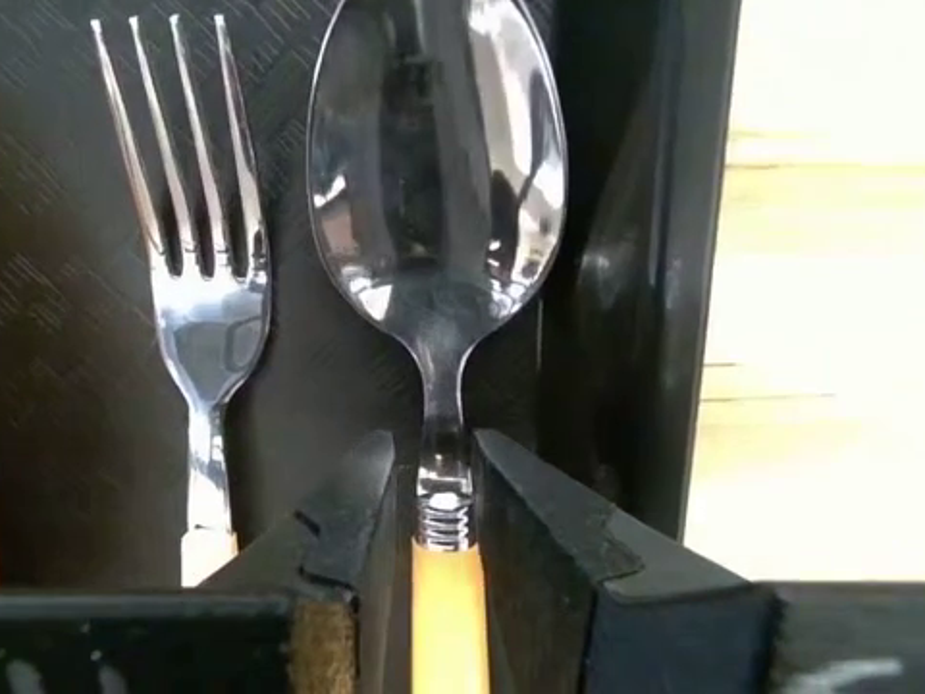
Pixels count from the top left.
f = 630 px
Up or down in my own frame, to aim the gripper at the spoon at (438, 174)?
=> Up
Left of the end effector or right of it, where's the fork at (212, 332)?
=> Left
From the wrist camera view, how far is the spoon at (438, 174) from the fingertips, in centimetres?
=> 4.7 cm
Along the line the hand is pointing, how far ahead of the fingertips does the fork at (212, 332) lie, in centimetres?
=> 2.0 cm
